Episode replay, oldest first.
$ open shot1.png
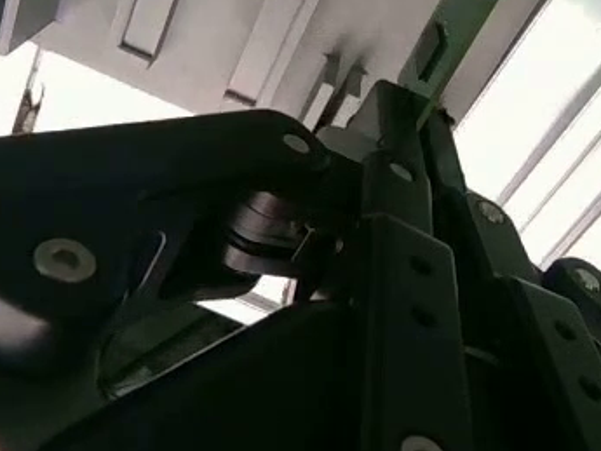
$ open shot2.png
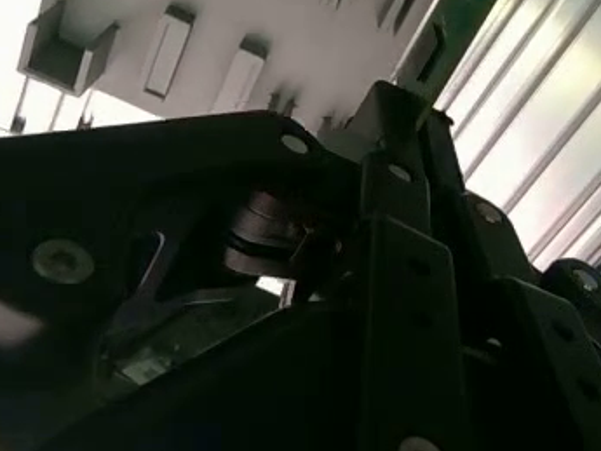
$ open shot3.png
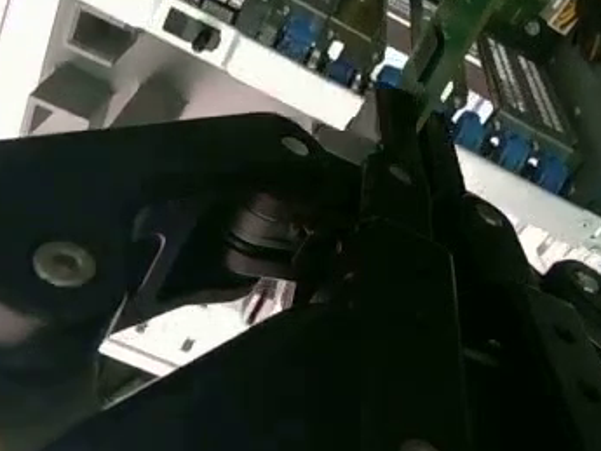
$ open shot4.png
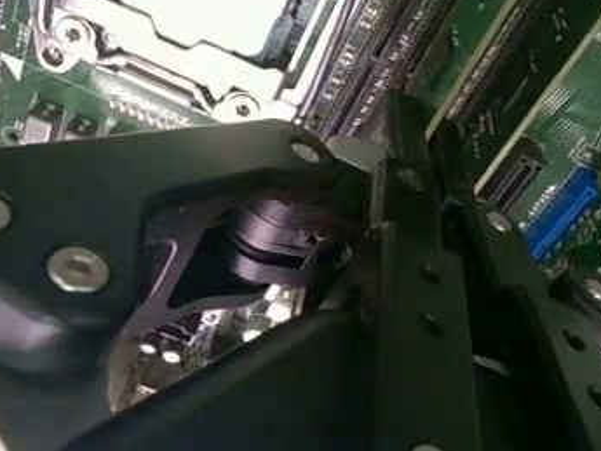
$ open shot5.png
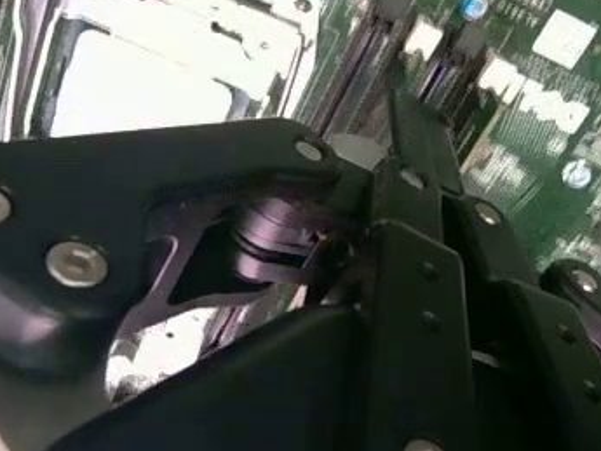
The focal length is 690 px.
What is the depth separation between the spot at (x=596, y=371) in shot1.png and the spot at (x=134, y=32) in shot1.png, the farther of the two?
Roughly 6.7 inches farther from the camera.
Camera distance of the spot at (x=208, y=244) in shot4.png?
Maybe 4.5 inches.
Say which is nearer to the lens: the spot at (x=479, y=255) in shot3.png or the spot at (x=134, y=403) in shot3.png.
The spot at (x=134, y=403) in shot3.png, it seems.
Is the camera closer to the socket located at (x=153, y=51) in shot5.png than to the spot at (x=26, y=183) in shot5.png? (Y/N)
N
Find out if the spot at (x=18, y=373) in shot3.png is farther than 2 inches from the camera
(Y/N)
Y
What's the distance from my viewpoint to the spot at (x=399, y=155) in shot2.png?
Estimated at 5.1 inches.
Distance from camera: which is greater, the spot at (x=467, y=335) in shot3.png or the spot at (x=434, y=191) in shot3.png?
The spot at (x=434, y=191) in shot3.png is the more distant one.
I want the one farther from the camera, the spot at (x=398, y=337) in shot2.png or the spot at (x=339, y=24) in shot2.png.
The spot at (x=339, y=24) in shot2.png is deeper.
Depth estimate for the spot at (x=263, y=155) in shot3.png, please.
The depth is 4.4 inches.
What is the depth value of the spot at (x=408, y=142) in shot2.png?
Roughly 5.4 inches.
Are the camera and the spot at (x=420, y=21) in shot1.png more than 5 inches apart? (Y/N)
Y
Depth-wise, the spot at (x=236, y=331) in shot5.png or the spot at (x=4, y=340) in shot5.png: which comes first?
the spot at (x=4, y=340) in shot5.png
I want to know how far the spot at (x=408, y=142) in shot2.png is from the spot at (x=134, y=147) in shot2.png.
Roughly 2.4 inches in a straight line.
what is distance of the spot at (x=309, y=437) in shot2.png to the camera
Around 2.9 inches.
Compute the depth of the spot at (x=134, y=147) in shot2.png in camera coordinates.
Depth: 3.9 inches.
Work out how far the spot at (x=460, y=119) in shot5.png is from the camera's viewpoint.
Maybe 6.9 inches.
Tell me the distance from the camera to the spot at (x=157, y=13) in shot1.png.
About 10.0 inches.
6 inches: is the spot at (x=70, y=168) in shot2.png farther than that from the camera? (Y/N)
N
